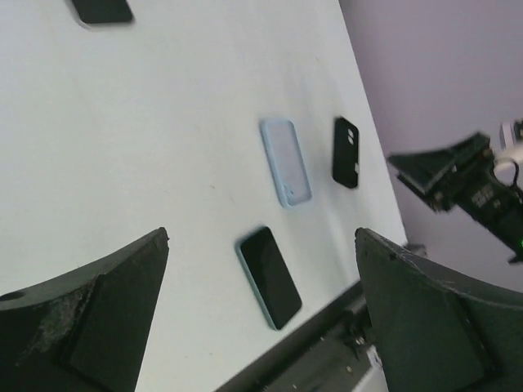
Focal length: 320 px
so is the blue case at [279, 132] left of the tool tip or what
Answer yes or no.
No
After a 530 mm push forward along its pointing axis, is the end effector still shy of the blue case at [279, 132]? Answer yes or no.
No
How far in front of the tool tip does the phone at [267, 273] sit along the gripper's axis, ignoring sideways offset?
132 mm ahead.
